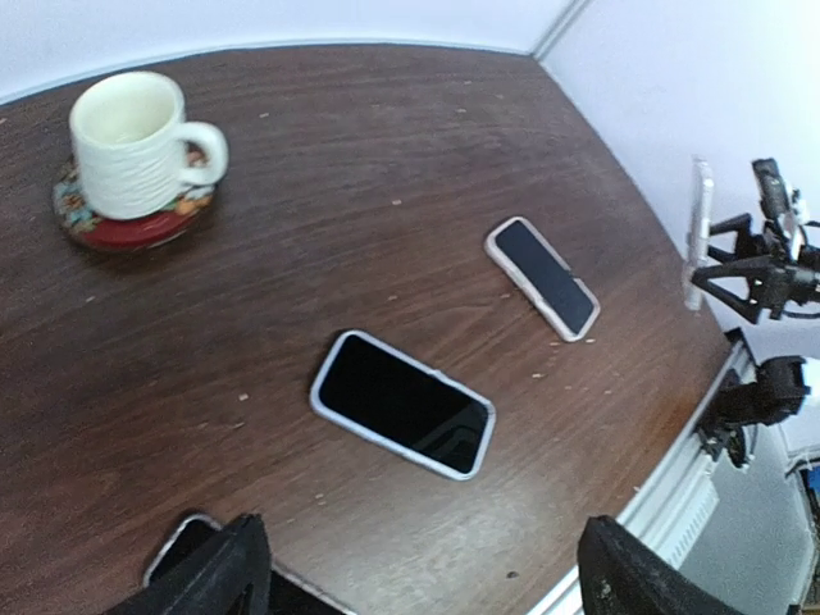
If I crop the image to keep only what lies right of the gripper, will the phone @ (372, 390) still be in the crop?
no
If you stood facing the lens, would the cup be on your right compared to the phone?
yes
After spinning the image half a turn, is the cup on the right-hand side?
yes
